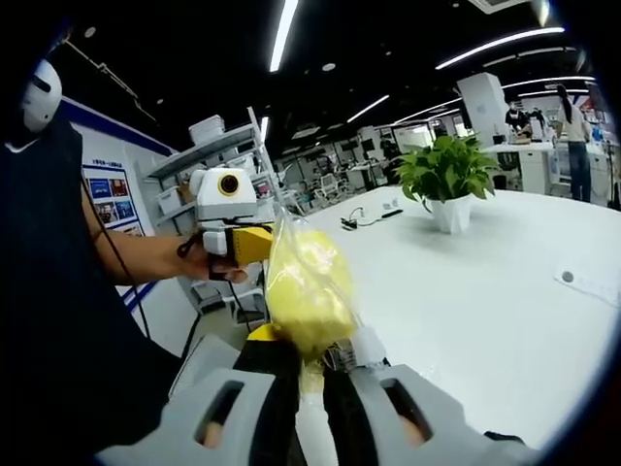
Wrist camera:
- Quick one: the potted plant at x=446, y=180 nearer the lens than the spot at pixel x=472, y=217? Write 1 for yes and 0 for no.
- 1
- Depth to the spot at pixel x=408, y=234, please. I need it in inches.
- ~27.7 inches
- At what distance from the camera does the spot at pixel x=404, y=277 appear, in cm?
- ~48.7 centimeters
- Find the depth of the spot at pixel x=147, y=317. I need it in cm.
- ~127.1 centimeters
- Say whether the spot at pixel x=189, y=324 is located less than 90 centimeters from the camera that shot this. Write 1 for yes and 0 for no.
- 0
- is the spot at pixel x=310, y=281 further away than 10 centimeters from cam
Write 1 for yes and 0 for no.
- 0
